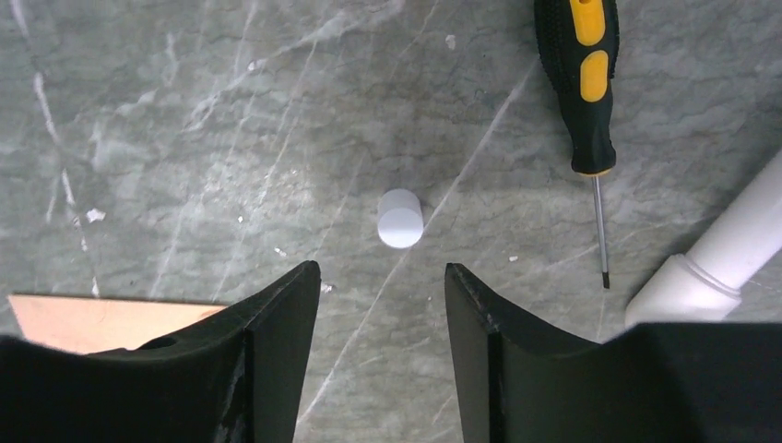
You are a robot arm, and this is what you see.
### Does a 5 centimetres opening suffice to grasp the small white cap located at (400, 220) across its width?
yes

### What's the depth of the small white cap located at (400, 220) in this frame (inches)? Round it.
About 7 inches.

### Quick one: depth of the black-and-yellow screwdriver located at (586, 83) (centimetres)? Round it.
The depth is 14 centimetres.

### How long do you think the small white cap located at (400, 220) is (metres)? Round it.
Roughly 0.03 metres.

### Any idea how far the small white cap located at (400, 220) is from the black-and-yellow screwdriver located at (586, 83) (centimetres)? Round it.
My estimate is 9 centimetres.

